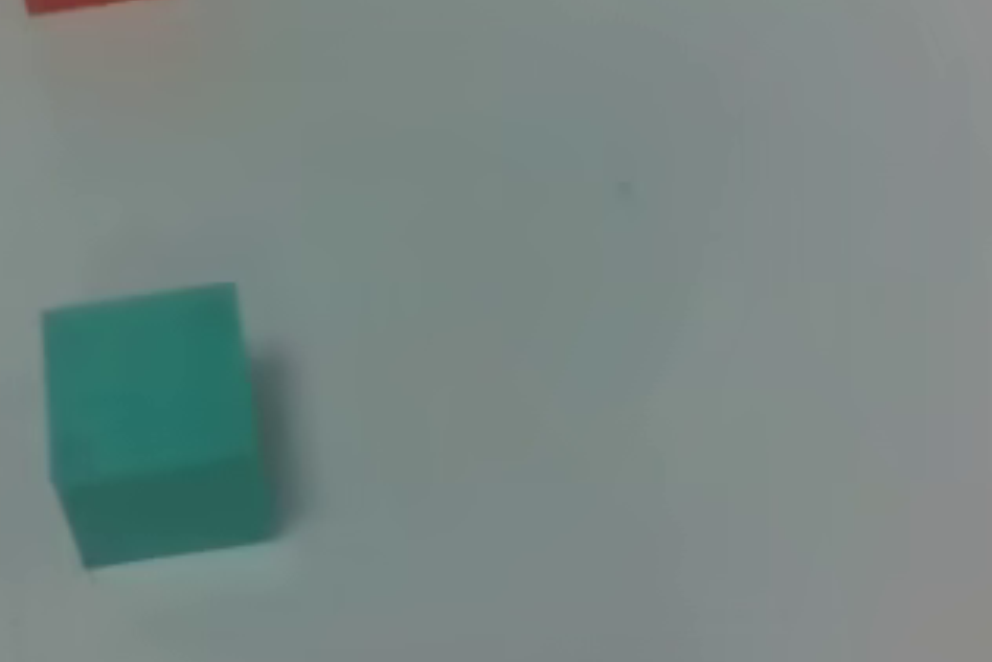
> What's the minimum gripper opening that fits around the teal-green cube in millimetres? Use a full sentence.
The teal-green cube measures 37 millimeters across.
